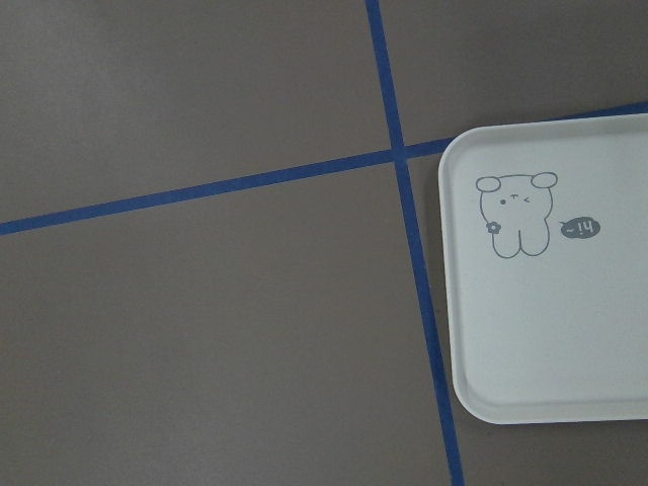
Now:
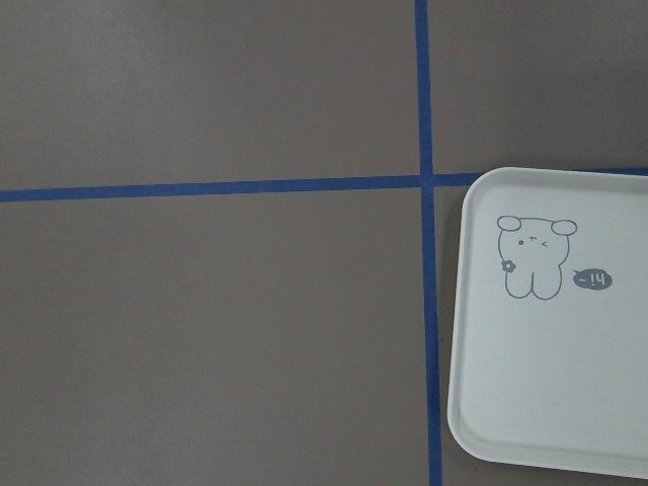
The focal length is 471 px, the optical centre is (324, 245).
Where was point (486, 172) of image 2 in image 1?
[457, 136]
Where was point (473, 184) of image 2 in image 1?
[446, 150]
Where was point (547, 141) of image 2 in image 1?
[515, 94]
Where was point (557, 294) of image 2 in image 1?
[546, 248]
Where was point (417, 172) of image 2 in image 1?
[388, 147]
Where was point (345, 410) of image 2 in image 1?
[352, 395]
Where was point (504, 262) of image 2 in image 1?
[489, 224]
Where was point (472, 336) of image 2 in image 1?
[467, 303]
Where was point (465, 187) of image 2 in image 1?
[438, 155]
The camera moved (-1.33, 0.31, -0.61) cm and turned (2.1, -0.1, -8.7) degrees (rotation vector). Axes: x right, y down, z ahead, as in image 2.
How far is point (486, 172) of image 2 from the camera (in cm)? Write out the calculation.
Same point in image 1: (457, 136)
Lens distortion: small
With the camera's turn undone = (457, 136) rotated by (-2.1, 0.1, 8.7) degrees = (471, 175)
Disparity in x = 471 − 486 = -15 px
Pixels from centre = 471 − 324 = 147 px
Depth = (focal length × move right − pixels from centre × move ahead) / disparity = (471 × (-1.33) − 147 × (-0.61)) / (-15) = (-626.43 − (-89.67)) / (-15) = -536.76 / (-15) = 35.8 cm
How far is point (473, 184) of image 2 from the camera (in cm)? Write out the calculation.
Same point in image 1: (446, 150)
Lens distortion: small
With the camera's turn undone = (446, 150) rotated by (-2.1, 0.1, 8.7) degrees = (458, 187)
Disparity in x = 458 − 473 = -15 px
Pixels from centre = 458 − 324 = 134 px
Depth = (focal length × move right − pixels from centre × move ahead) / disparity = (471 × (-1.33) − 134 × (-0.61)) / (-15) = (-626.43 − (-81.74)) / (-15) = -544.69 / (-15) = 36.3 cm
